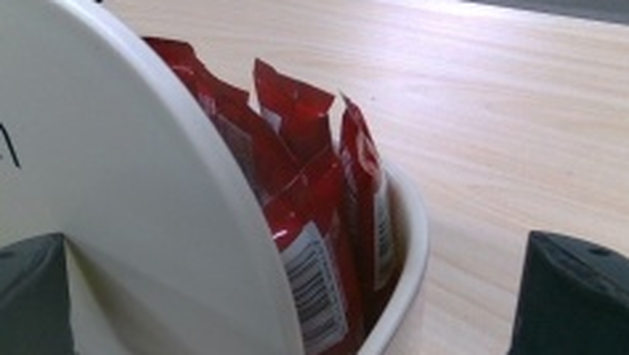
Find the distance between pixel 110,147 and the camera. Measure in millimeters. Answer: approximately 70 mm
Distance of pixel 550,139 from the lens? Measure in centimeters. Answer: approximately 33.9 cm
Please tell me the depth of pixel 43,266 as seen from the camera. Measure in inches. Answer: approximately 3.1 in
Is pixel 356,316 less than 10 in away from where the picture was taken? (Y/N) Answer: Y
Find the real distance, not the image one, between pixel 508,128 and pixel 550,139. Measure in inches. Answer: approximately 0.9 in
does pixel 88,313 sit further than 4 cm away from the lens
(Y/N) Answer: Y
